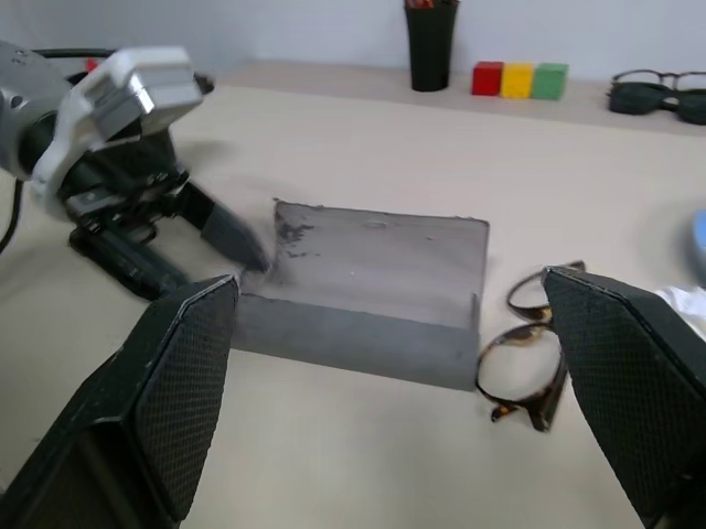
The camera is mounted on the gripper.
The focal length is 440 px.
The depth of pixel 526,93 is 0.609 m.
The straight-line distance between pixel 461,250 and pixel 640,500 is 0.225 m.
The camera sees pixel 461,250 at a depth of 0.286 m.
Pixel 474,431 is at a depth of 0.210 m.
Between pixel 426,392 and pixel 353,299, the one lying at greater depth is pixel 353,299.
